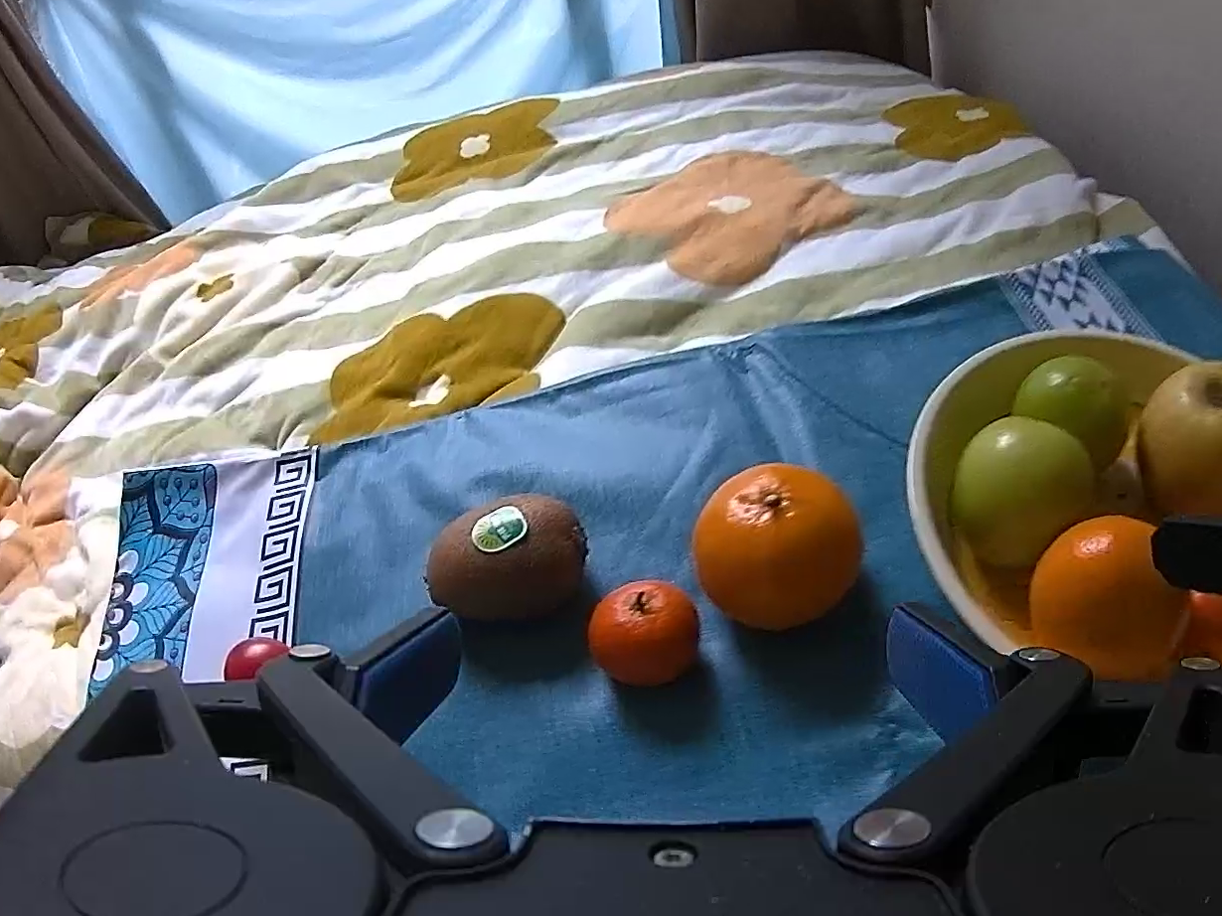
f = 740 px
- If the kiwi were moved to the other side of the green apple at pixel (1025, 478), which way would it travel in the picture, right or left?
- Right
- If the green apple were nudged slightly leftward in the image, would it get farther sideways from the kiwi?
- No
